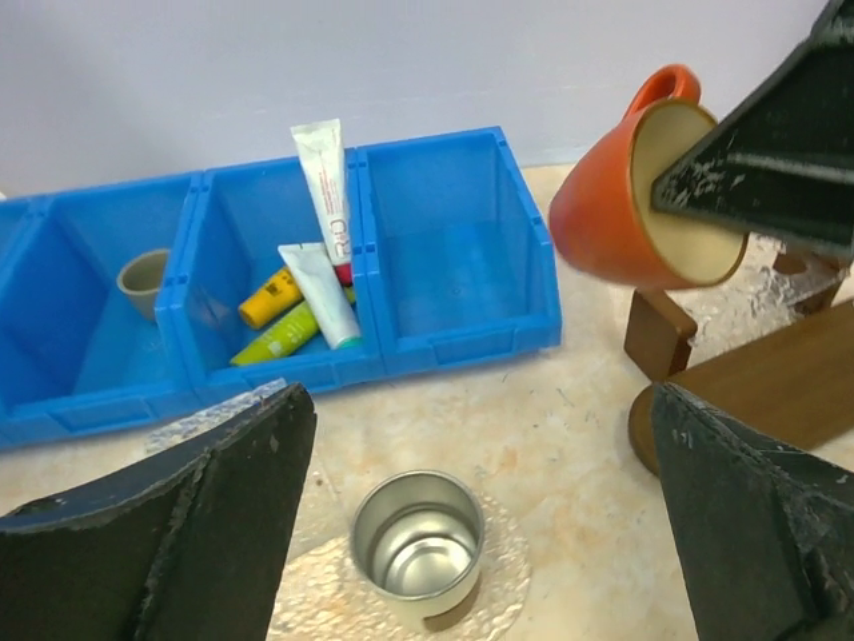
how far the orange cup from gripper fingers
7.0 cm

